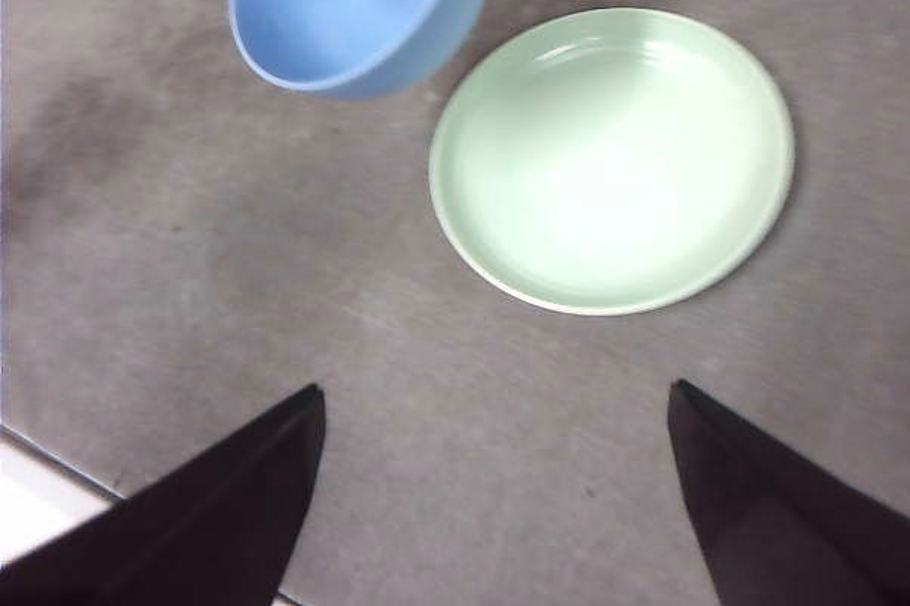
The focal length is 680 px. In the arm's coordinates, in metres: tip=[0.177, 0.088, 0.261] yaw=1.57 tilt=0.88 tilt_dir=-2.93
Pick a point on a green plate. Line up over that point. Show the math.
Green plate: pixel (612, 151)
Spot straight below the gripper: (614, 527)
Offset right in the picture: about 0.015 m
Offset up in the picture: about 0.208 m
Picture right, in the arm's axes = (cos(yaw), sin(yaw)) = (cos(1.57), sin(1.57)) = (0.001, 1.000)
Picture up, in the arm's axes = (-sin(yaw), cos(yaw)) = (-1.000, 0.001)
Move = offset right * picture right + offset up * picture up = 0.015 * (0.001, 1.000) + 0.208 * (-1.000, 0.001) = (-0.208, 0.015) m
Target = tip + move = (0.177, 0.088) + (-0.208, 0.015) = (-0.031, 0.103) m
Distance to move = sqrt((-0.208)^2 + 0.015^2) = 0.209 m
Lined up before moving (within 0.02 m)? 0.209 >= 0.02, so no
